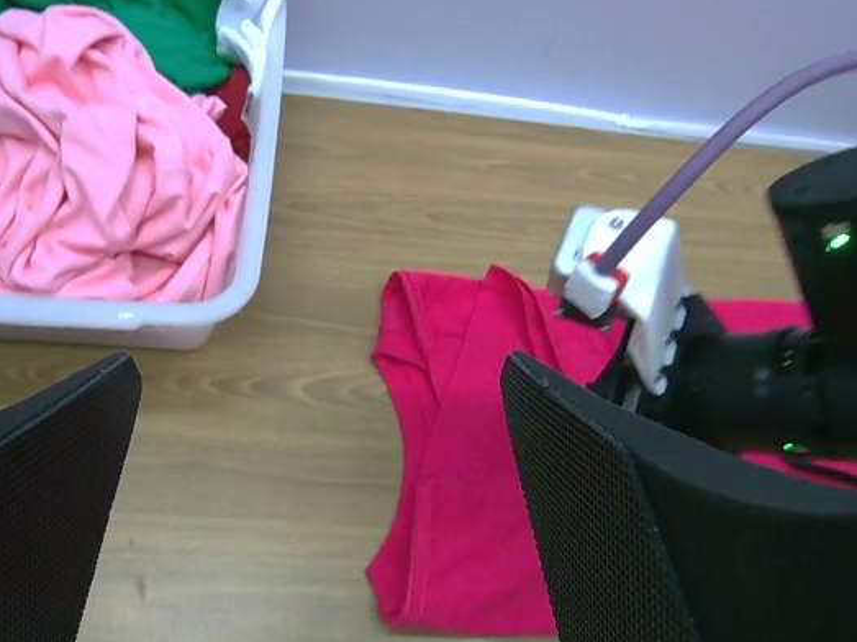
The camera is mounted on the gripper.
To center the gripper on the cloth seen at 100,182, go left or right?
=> Left.
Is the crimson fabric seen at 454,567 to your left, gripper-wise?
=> No.
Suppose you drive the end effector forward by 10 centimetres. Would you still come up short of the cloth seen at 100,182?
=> Yes.
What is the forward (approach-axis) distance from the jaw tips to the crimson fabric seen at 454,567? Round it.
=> 0.03 metres.
